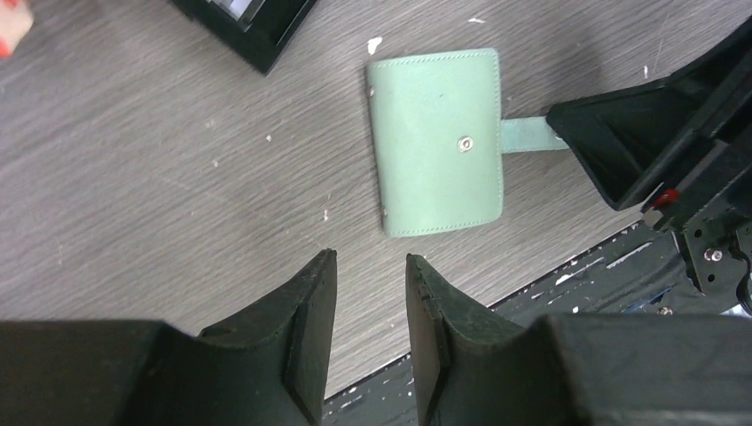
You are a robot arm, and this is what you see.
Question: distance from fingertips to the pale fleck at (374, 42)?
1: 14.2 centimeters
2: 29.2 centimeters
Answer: 1

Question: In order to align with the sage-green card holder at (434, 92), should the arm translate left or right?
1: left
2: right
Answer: 2

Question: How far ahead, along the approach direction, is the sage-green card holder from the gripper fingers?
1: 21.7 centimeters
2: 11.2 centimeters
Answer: 2

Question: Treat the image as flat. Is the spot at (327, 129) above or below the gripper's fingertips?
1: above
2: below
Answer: 1

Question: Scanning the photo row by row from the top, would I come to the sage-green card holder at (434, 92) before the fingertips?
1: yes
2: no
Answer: 1

